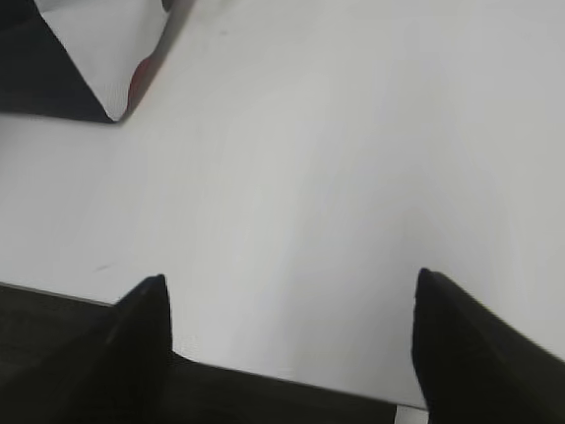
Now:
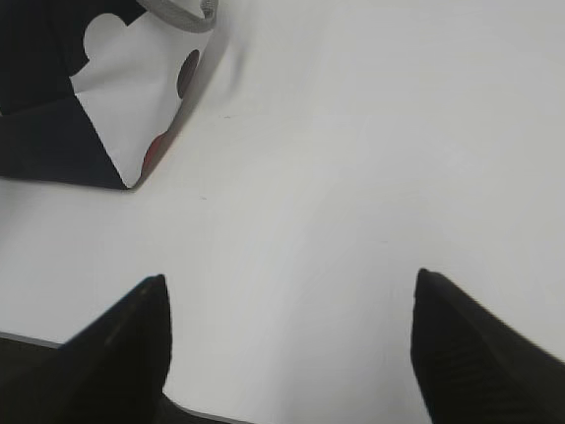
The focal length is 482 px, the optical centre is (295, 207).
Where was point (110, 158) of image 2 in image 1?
[91, 89]
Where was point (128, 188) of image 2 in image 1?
[114, 121]
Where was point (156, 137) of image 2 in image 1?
[142, 61]
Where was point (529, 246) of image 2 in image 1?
[557, 183]
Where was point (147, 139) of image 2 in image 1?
[130, 65]
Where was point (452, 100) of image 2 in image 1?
[480, 10]
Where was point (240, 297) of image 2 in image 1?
[243, 243]
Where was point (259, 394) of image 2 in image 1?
[266, 345]
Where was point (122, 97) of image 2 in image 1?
[97, 16]
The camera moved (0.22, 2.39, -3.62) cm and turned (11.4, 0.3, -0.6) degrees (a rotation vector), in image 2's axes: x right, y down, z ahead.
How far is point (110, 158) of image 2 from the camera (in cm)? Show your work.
Match in image 1: (91, 89)
Lens distortion: small
Without the rotation = (91, 89) rotated by (-11.4, -0.3, 0.6) degrees = (95, 185)
Shift in y = 185 - 158 = 27 px
Pixels from centre = 185 - 207 = -22 px
Depth = (focal length × move down - pixels from centre × move ahead) / shift = (482 × 2.39 - (-22) × (-3.62)) / 27 = (1151.98 - 79.64) / 27 = 1072.34 / 27 = 39.7 cm
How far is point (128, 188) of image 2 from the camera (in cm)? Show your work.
Match in image 1: (114, 121)
Lens distortion: small
Without the rotation = (114, 121) rotated by (-11.4, -0.3, 0.6) degrees = (114, 216)
Shift in y = 216 - 188 = 28 px
Pixels from centre = 216 - 207 = 9 px
Depth = (focal length × move down - pixels from centre × move ahead) / shift = (482 × 2.39 - 9 × (-3.62)) / 28 = (1151.98 - (-32.58)) / 28 = 1184.56 / 28 = 42.3 cm
